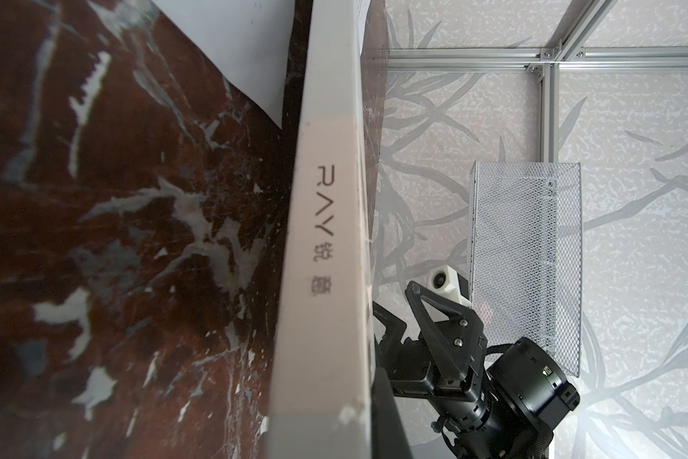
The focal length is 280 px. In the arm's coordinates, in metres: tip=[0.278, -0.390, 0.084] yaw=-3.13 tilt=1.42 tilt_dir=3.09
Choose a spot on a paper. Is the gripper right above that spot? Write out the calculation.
Paper: at (235, 18)
Spot straight below the gripper: (181, 357)
Offset right in the picture ≈ 0.076 m
Offset up in the picture ≈ 0.104 m
Picture right, in the arm's axes = (cos(yaw), sin(yaw)) = (cos(-3.13), sin(-3.13)) = (-1.000, -0.012)
Picture up, in the arm's axes = (-sin(yaw), cos(yaw)) = (0.012, -1.000)
Move = offset right × picture right + offset up × picture up = 0.076 × (-1.000, -0.012) + 0.104 × (0.012, -1.000) = (-0.075, -0.105) m
Goal = tip + move = (0.278, -0.390) + (-0.075, -0.105) = (0.203, -0.495) m
Length of the move = √((-0.075)² + (-0.105)²) = 0.129 m
Lined up (within 0.02 m)? 0.129 ≥ 0.02, so no
